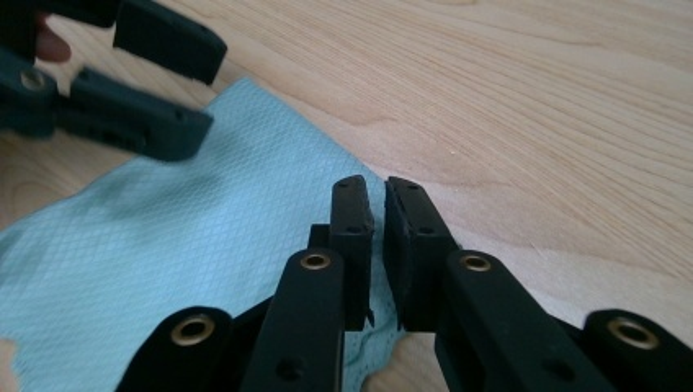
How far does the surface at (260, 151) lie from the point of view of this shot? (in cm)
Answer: around 14.1 cm
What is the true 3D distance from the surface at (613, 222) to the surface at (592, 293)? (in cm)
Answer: around 2.8 cm
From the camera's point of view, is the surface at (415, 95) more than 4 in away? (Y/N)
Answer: Y
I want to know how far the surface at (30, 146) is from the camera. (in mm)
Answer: around 169 mm
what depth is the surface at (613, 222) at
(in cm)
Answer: around 12.2 cm
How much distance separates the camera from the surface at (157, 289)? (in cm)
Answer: around 11.5 cm
